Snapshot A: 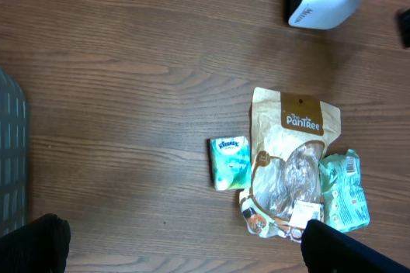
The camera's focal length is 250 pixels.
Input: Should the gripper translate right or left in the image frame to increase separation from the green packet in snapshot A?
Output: left
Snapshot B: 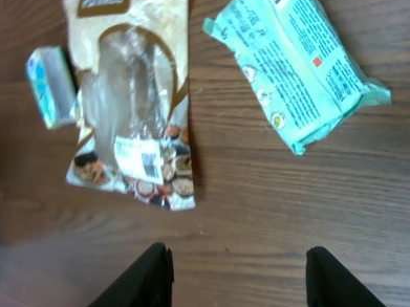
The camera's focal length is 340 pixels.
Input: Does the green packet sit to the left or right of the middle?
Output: right
